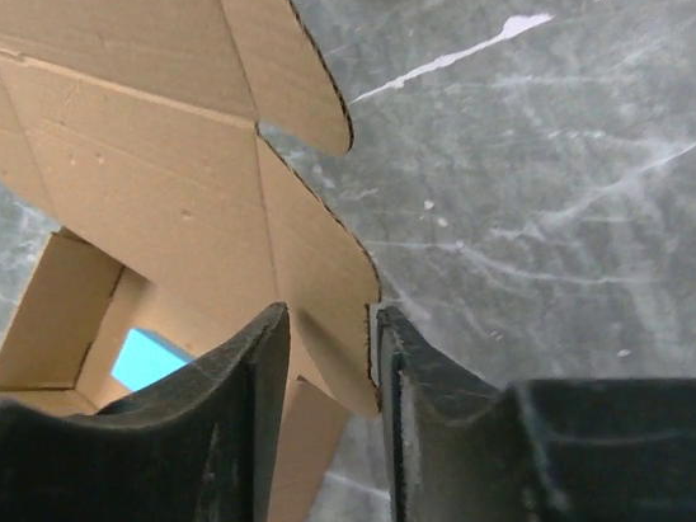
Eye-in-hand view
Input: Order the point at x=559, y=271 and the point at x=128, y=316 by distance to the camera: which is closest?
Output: point at x=559, y=271
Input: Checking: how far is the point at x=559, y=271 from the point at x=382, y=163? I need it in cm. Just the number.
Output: 9.6
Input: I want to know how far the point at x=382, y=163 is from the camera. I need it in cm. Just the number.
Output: 24.1
